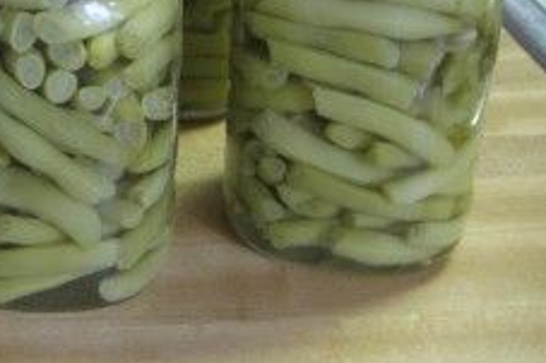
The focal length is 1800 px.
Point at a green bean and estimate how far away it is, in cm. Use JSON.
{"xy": [357, 13], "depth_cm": 50.9}
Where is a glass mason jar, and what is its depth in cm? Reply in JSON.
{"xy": [42, 54], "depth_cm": 50.4}
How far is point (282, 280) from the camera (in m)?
0.542
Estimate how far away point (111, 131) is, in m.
0.515
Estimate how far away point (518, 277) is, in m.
0.535
